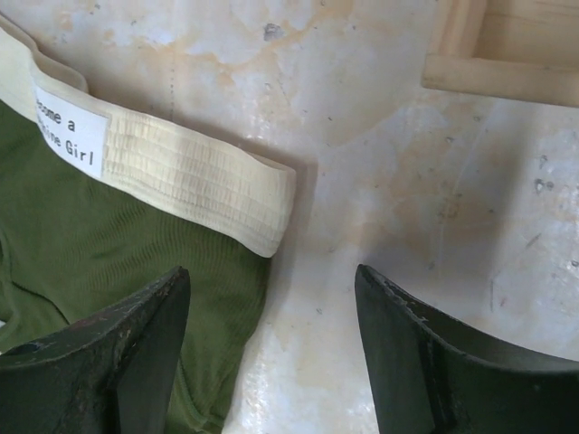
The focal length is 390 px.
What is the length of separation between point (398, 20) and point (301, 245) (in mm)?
87

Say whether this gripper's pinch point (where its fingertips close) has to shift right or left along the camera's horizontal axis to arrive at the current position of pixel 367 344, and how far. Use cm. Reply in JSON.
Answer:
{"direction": "right", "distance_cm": 3.2}

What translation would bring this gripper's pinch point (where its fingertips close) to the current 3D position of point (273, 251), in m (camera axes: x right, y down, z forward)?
(0.000, -0.007, 0.014)

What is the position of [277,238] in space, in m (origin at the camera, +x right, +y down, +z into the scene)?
(-0.005, 0.009, 0.159)

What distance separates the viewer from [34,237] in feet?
0.75

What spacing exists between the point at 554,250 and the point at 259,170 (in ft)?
0.34

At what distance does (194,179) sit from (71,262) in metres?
0.11

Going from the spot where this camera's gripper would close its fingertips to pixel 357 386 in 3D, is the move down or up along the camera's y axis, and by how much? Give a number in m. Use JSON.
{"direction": "down", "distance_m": 0.051}

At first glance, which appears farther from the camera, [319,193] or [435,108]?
[319,193]

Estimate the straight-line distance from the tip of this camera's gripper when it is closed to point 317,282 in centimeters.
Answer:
2.3

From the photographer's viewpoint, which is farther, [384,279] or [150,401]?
[384,279]

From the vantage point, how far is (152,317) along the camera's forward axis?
10.2 centimetres

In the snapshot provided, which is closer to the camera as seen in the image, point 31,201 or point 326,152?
point 326,152

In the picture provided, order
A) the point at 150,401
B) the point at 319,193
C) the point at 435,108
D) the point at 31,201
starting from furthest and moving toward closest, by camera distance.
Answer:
the point at 31,201 > the point at 319,193 > the point at 435,108 > the point at 150,401

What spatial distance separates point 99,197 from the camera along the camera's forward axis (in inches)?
7.58

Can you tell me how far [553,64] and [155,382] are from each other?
0.14 metres

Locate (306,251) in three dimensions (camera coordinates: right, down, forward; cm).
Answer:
(0.7, 1.4, 16.0)

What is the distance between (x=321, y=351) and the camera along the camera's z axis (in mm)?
170

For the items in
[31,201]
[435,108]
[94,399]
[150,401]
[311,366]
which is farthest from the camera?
[31,201]

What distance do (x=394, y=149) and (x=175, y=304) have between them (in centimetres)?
8.9

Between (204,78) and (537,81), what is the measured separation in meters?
0.12

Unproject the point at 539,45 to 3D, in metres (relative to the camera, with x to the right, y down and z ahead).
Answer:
(0.068, -0.046, 0.106)

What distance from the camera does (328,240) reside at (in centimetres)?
15.4

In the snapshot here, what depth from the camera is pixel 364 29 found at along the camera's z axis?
12.7 centimetres

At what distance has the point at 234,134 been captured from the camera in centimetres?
15.9

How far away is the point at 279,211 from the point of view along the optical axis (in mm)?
155

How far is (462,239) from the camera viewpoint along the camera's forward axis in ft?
0.43
